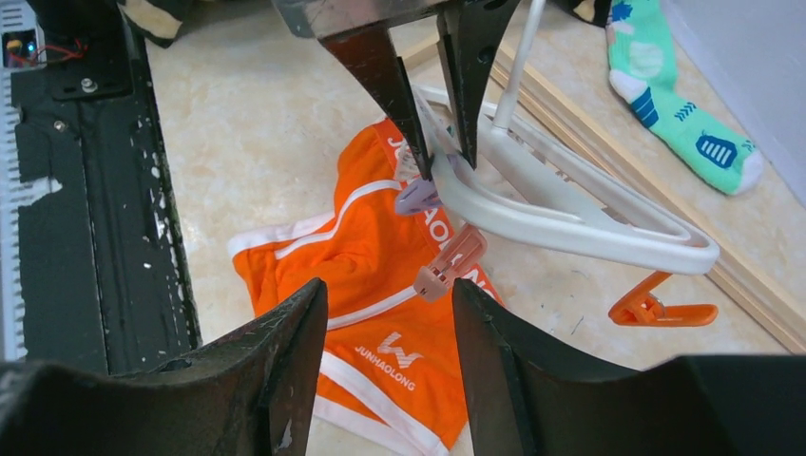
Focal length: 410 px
**If the robot clears objects from right to left in the image, which does it pick first, the salmon-pink clip at (460, 256) or the bright orange clip at (639, 311)?**
the bright orange clip

**Which way would a fan aimed from the bright orange clip at (639, 311) at the salmon-pink clip at (460, 256) push the air, left or right as seen by the camera?**
left

